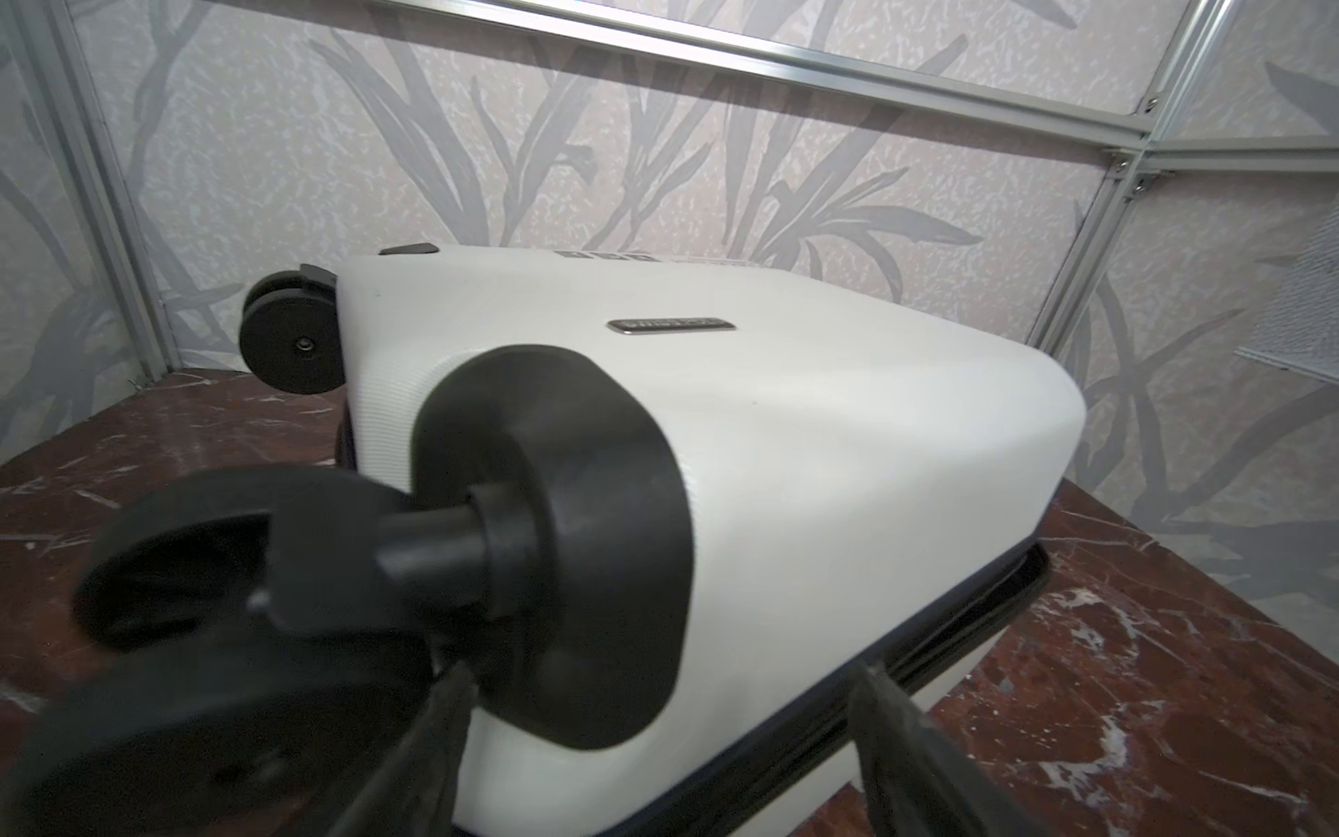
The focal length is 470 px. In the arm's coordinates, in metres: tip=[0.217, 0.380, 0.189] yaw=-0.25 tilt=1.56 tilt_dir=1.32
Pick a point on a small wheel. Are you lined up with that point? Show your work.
Small wheel: pixel (290, 318)
Spot straight below the gripper: (633, 808)
Gap right in the image: about -0.193 m
Gap up in the image: about 0.194 m
Image right, in the arm's axes = (cos(yaw), sin(yaw)) = (cos(-0.25), sin(-0.25)) = (0.969, -0.247)
Image up, in the arm's axes = (-sin(yaw), cos(yaw)) = (0.247, 0.969)
Move = gap right * image right + gap up * image up = -0.193 * (0.969, -0.247) + 0.194 * (0.247, 0.969) = (-0.139, 0.236) m
New position = tip + move = (0.217, 0.380) + (-0.139, 0.236) = (0.078, 0.616) m
Length of the move = sqrt((-0.139)^2 + 0.236^2) = 0.274 m
Lined up (within 0.02 m)? 0.274 >= 0.02, so no
